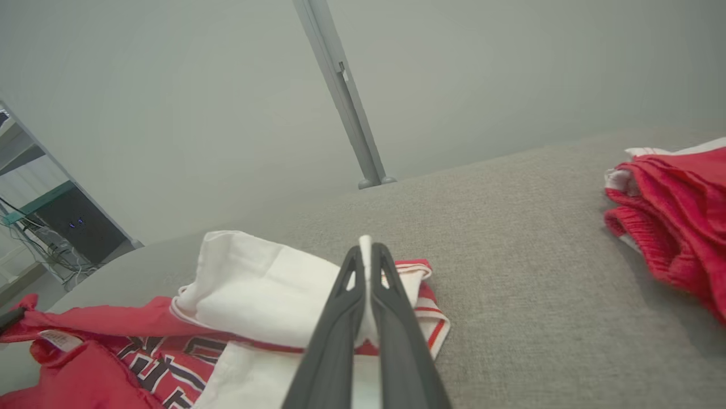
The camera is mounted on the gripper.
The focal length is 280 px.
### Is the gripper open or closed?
Closed on some white cloth.

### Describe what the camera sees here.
A dark gripper reaches over a grey, fabric-like surface and holds a bit of white cloth. Red and white fabric with printed lettering lies at the lower left, and a folded red and white bundle sits at the right. Behind the surface is a pale grey-green wall or partition with a metal strip running down it, and some cables are visible at the far left.

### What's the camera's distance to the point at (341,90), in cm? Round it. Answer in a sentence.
The z-distance from the camera to the point at (341,90) is 61 cm.

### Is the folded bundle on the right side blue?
No, it is red and white.

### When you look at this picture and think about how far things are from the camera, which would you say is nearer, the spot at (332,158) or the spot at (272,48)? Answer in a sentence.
Between the spot at (332,158) and the spot at (272,48), the lens is nearest to the spot at (272,48).

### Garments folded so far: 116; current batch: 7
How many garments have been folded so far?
So far, 116 garments have been folded.

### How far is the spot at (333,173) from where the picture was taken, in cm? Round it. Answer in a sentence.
Judging by eye, the spot at (333,173) is 73 cm from the camera.

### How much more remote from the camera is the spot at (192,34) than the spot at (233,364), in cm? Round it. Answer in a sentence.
The spot at (192,34) is farther from the camera than the spot at (233,364) by 42 cm.

